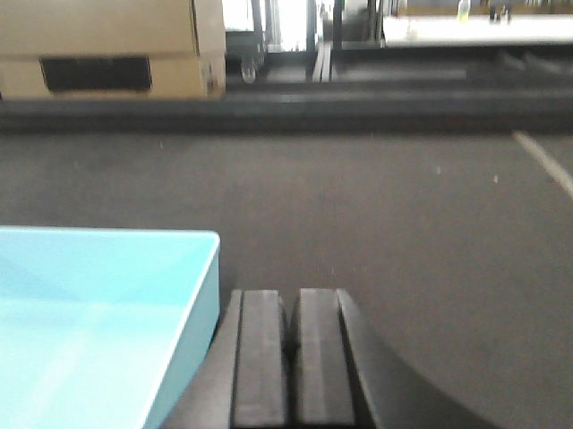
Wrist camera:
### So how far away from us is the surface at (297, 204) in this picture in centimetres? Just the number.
71.4

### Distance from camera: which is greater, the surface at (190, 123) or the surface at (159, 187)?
surface at (190, 123)

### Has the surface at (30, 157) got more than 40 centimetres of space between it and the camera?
yep

